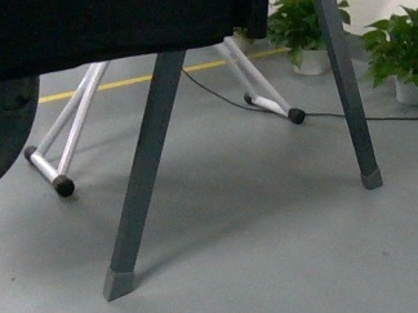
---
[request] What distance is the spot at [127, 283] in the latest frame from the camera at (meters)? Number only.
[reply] 0.975
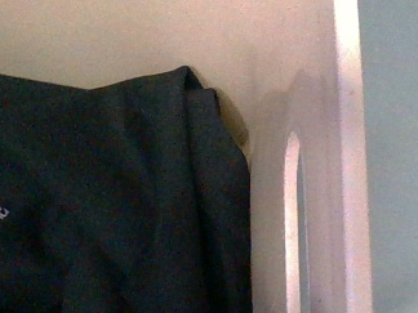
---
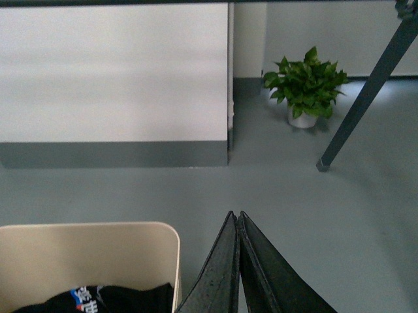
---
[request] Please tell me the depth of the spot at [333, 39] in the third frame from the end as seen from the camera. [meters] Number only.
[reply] 1.059
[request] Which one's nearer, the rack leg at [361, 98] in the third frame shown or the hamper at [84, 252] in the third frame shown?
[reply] hamper
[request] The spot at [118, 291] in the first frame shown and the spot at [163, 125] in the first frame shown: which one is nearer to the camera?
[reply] spot at [163, 125] in the first frame shown
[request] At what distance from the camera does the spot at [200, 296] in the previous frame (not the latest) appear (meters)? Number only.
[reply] 0.182
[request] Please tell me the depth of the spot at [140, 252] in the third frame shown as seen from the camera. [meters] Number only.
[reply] 0.493
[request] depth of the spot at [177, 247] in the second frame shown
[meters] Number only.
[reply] 0.187
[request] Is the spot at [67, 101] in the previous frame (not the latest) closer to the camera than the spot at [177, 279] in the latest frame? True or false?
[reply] true
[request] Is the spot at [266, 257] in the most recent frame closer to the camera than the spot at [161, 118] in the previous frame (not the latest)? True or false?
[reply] true
